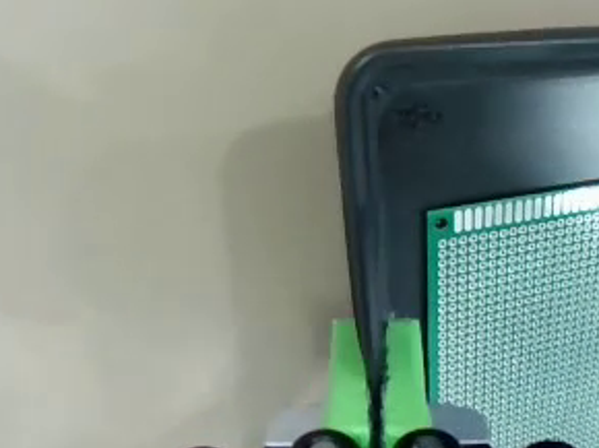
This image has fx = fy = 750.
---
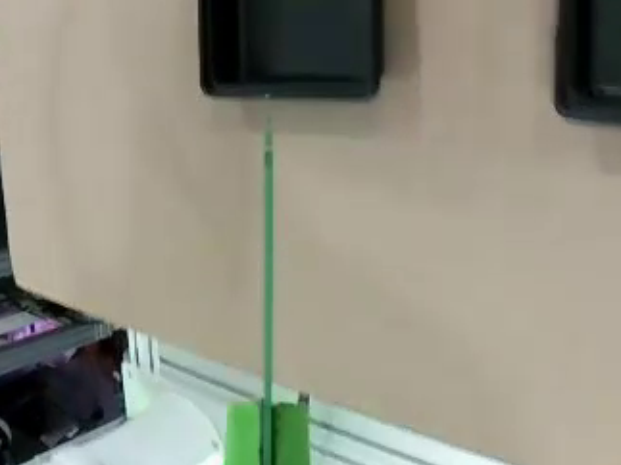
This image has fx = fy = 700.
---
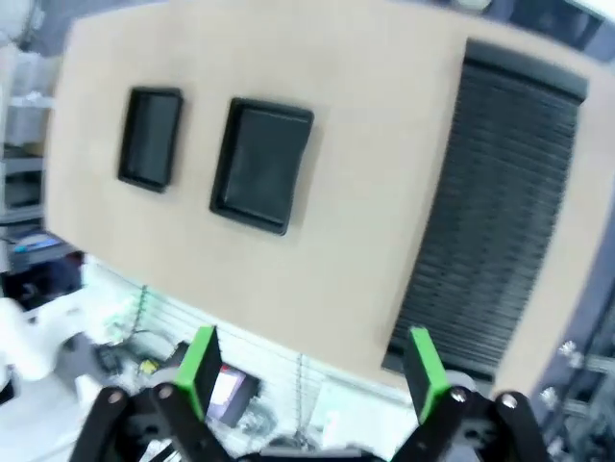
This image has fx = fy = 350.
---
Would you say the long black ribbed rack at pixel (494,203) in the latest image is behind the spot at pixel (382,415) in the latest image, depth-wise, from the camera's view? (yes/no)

No

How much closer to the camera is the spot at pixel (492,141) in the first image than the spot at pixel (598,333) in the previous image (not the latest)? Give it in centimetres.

18.8cm

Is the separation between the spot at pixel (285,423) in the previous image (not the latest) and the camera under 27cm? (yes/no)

Yes

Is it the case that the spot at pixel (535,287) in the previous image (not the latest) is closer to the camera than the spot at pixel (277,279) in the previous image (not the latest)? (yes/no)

Yes

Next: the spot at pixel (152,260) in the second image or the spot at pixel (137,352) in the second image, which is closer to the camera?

The spot at pixel (152,260) in the second image

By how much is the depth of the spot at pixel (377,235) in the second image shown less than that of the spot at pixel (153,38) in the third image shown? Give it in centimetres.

12.6cm

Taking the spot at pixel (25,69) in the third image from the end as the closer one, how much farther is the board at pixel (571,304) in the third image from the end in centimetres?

3.7cm

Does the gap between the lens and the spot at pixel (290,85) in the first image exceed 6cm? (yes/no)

Yes

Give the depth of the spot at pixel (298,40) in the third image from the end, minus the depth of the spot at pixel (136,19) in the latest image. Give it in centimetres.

-41.0cm

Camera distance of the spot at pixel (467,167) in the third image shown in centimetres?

41.1cm

